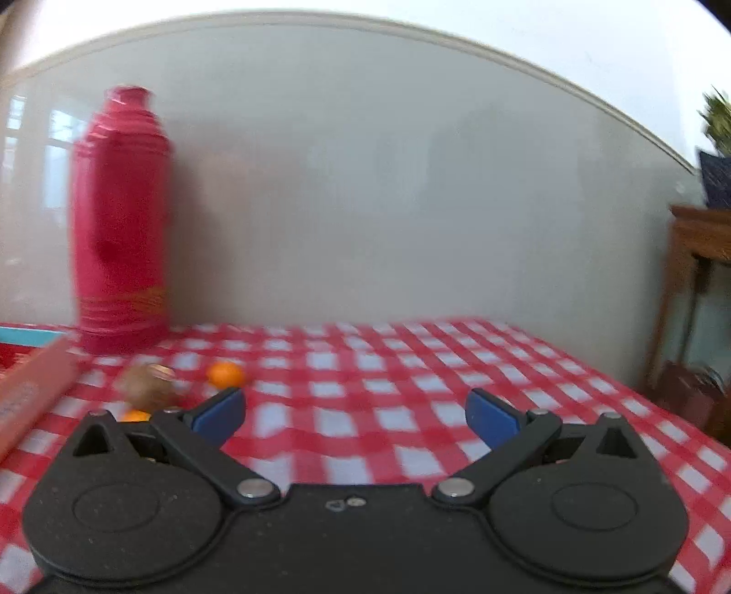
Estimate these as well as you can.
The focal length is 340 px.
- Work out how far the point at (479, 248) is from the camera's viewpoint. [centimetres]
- 60 cm, roughly.
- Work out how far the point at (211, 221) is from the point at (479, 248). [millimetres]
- About 478 mm.
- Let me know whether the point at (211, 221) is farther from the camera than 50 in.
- no
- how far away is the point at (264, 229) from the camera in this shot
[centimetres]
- It's about 53 cm away.
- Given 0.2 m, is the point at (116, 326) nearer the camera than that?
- no
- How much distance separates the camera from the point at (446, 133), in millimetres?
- Around 541 mm.
